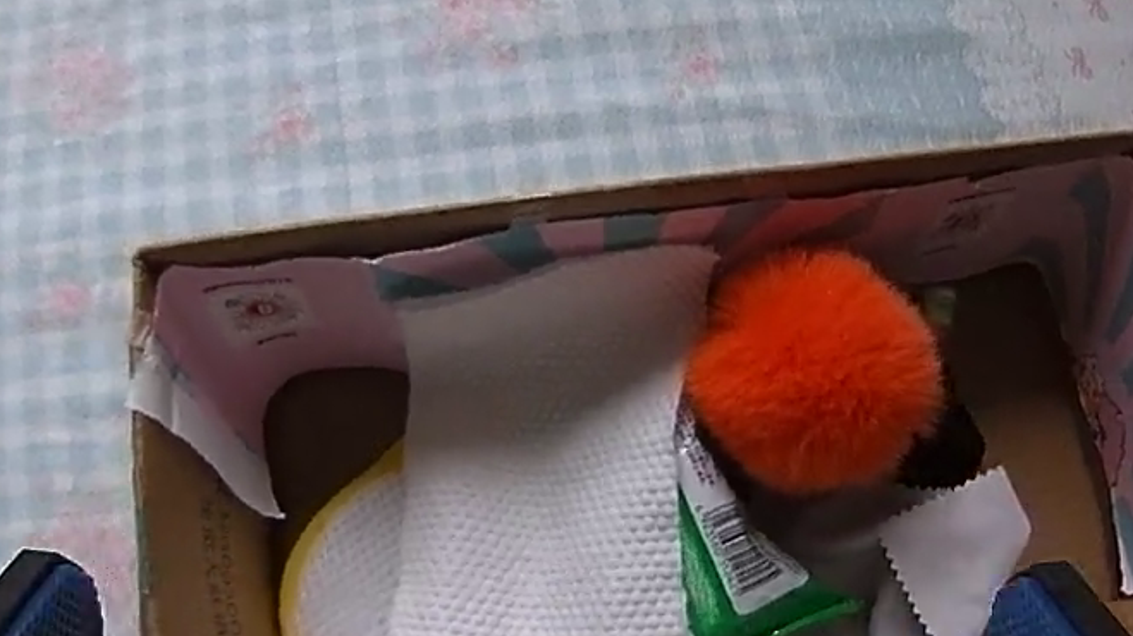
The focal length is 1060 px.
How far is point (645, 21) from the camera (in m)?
0.42
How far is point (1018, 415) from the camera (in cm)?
36.0
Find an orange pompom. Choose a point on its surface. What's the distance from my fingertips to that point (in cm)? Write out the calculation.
Where the fingertips would meet: pixel (548, 539), depth ≈ 13.1 cm
Orange pompom: pixel (810, 380), depth ≈ 28.1 cm
Ahead = object depth − fingertip depth = 28.1 − 13.1 = 15.0 cm
Right of the fingertips ≈ 7.1 cm
Down from the fingertips ≈ -0.3 cm
Straight-line distance = √(ahead² + right² + down²) = √(15.0² + 7.1² + (-0.3)²) = 16.6 cm
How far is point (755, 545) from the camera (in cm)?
30.3
